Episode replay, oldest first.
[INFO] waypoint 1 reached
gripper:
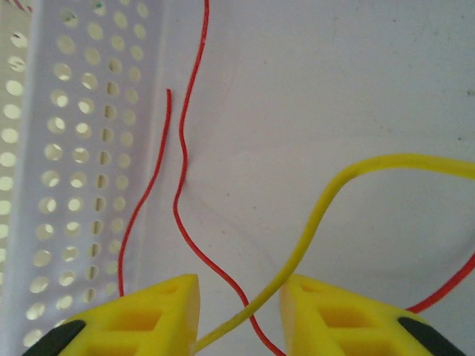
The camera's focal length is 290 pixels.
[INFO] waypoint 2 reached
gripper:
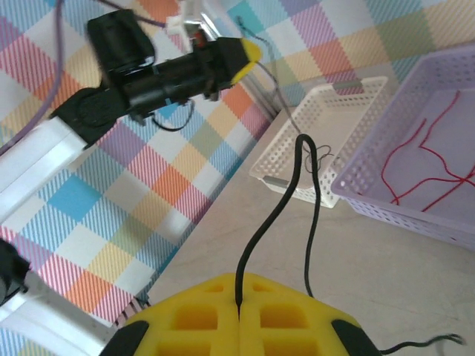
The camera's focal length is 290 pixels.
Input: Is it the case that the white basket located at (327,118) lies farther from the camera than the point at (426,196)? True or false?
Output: true
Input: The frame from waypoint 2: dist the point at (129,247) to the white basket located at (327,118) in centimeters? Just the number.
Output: 63.0
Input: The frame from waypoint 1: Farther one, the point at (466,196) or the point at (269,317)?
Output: point at (269,317)
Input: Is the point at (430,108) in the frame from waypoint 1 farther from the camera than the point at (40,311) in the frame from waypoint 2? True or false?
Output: false
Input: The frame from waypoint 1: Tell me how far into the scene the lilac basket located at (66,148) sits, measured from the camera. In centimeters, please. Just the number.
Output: 16.0
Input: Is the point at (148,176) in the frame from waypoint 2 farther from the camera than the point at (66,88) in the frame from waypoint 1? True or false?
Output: true
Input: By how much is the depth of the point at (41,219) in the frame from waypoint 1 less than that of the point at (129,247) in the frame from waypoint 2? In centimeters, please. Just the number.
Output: 63.8
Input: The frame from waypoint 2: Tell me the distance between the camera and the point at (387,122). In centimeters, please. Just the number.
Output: 52.3
